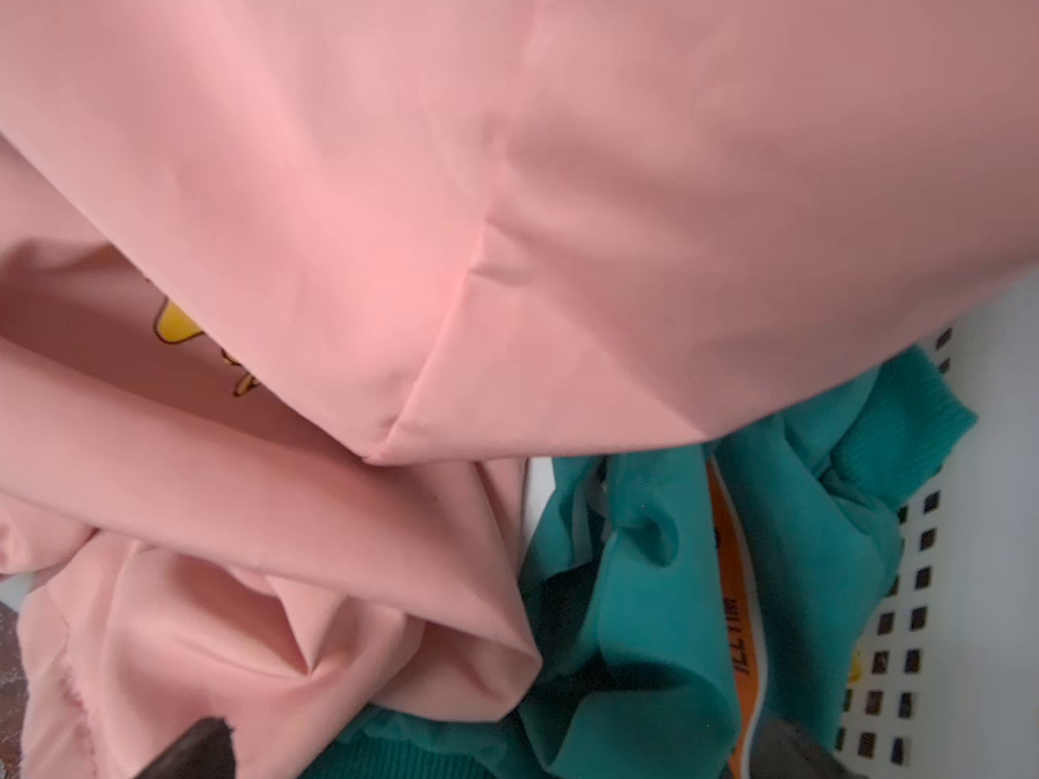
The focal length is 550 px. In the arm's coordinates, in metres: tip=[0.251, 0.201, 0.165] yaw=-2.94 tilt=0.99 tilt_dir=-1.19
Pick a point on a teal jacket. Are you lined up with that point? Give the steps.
Teal jacket: at (648, 613)
Going straight down, the gripper lands at: (539, 745)
Gap right in the image ≈ 0.028 m
Gap up in the image ≈ 0.023 m
Image right, in the arm's axes = (cos(yaw), sin(yaw)) = (cos(-2.94), sin(-2.94)) = (-0.980, -0.200)
Image up, in the arm's axes = (-sin(yaw), cos(yaw)) = (0.200, -0.980)
Move = gap right * image right + gap up * image up = 0.028 * (-0.980, -0.200) + 0.023 * (0.200, -0.980) = (-0.023, -0.028) m
Goal = tip + move = (0.251, 0.201) + (-0.023, -0.028) = (0.228, 0.173) m
Distance to move = sqrt((-0.023)^2 + (-0.028)^2) = 0.036 m
Lined up (within 0.02 m)? 0.036 >= 0.02, so no
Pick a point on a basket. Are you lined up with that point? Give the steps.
Basket: at (981, 458)
Going straight down, the gripper lands at: (539, 745)
Gap right in the image ≈ 0.118 m
Gap up in the image ≈ 0.062 m
Image right, in the arm's axes = (cos(yaw), sin(yaw)) = (cos(-2.94), sin(-2.94)) = (-0.980, -0.200)
Image up, in the arm's axes = (-sin(yaw), cos(yaw)) = (0.200, -0.980)
Move = gap right * image right + gap up * image up = 0.118 * (-0.980, -0.200) + 0.062 * (0.200, -0.980) = (-0.103, -0.084) m
Goal = tip + move = (0.251, 0.201) + (-0.103, -0.084) = (0.148, 0.117) m
Distance to move = sqrt((-0.103)^2 + (-0.084)^2) = 0.133 m
Lined up (within 0.02 m)? 0.133 >= 0.02, so no
